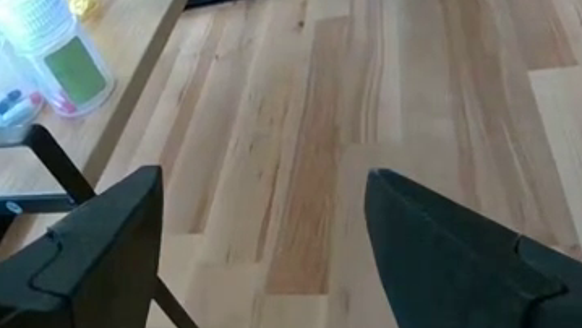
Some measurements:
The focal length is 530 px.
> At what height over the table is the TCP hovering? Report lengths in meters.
0.194 m
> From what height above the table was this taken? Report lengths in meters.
0.277 m
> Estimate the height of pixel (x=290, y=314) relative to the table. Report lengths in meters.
0.000 m
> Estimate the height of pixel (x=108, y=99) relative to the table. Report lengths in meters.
0.143 m
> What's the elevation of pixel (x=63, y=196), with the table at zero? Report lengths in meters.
0.142 m
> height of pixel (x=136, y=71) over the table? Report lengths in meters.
0.141 m
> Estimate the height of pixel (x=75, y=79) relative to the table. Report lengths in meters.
0.163 m
